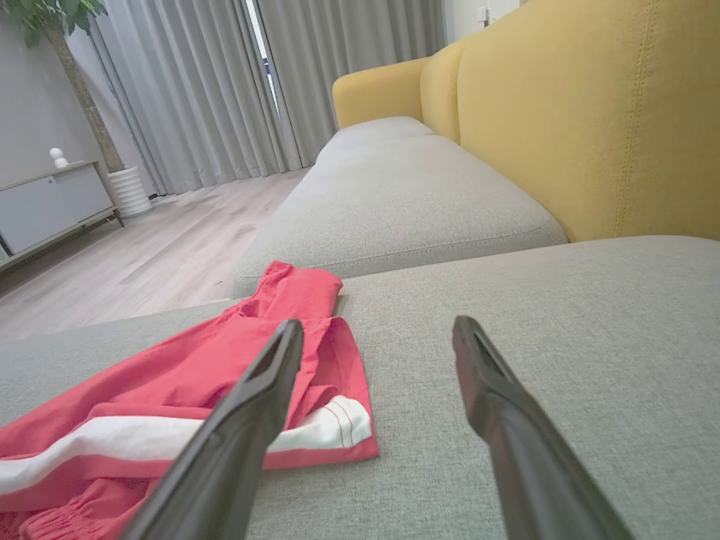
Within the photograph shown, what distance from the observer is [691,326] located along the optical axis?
243mm

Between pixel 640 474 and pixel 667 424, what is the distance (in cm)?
3.8

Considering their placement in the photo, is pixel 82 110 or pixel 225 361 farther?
pixel 82 110

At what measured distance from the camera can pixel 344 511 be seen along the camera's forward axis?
170 millimetres

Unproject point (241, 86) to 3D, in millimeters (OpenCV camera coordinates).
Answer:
(-1016, -1577, 3340)

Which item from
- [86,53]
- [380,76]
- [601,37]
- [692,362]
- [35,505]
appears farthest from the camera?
[86,53]

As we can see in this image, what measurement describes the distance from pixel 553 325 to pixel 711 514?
146 mm

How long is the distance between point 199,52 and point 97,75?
885 mm

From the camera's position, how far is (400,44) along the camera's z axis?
315.3 cm

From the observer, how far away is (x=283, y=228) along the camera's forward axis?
706 millimetres

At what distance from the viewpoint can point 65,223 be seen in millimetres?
2295

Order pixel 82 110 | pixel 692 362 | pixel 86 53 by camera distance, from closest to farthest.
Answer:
1. pixel 692 362
2. pixel 82 110
3. pixel 86 53

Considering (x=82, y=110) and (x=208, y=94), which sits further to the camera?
(x=208, y=94)

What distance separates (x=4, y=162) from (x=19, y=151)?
143 mm

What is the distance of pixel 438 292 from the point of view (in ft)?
1.147

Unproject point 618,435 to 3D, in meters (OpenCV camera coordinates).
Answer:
(0.134, 0.086, 0.179)

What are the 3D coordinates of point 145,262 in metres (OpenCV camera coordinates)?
(-1.071, -0.034, 1.887)

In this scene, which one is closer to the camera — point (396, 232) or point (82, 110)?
point (396, 232)

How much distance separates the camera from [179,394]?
8.36 inches

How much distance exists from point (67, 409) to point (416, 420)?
0.225 m

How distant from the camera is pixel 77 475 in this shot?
0.173 meters

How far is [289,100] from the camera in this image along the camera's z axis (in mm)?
3379

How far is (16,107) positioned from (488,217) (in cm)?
323.2
